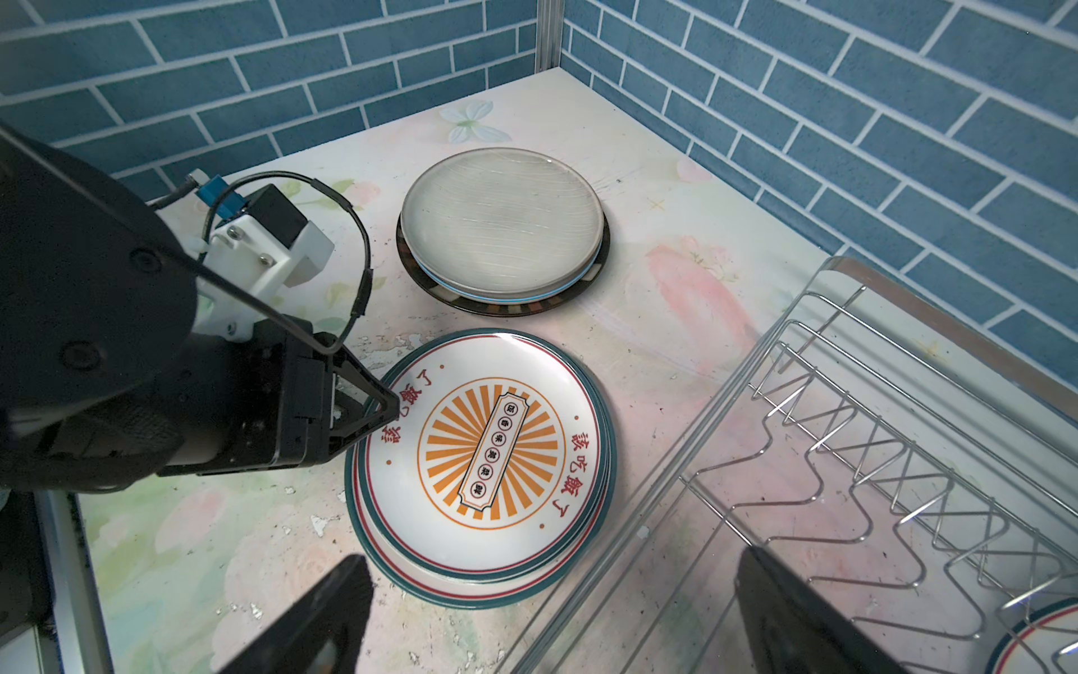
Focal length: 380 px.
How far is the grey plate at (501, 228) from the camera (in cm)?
38.4
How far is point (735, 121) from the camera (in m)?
0.507
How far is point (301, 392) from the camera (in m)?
0.178
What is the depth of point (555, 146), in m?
0.537
